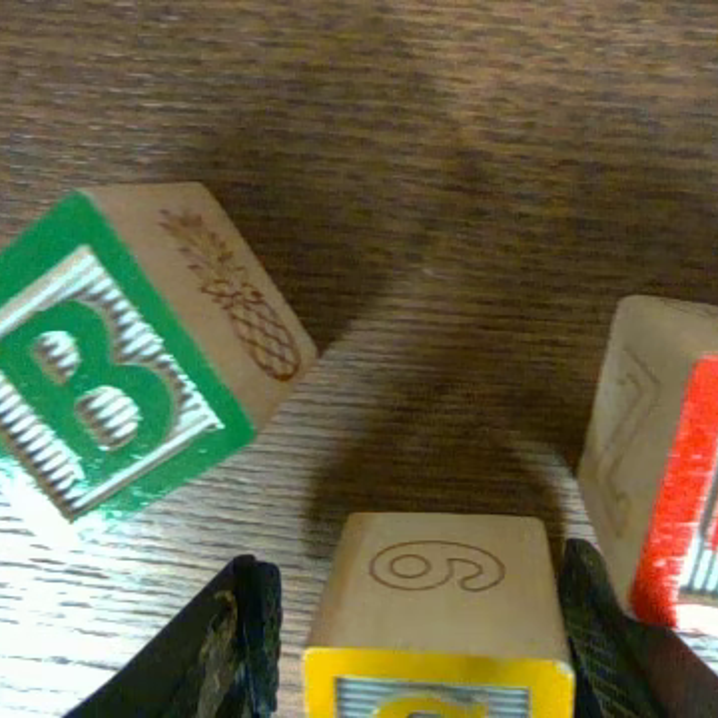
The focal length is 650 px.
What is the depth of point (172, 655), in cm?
6.5
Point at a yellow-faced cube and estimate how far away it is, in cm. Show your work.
Position in the image: (439, 635)
Edges: (318, 616), (559, 616)
Size in pixels = 559 - 318 = 241 px
Real size ~ 2.8 cm
Distance = focal length * real size / size in pixels = 650 * 2.8 / 241 = 7.6 cm
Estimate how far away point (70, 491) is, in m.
0.072
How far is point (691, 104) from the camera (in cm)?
8.1
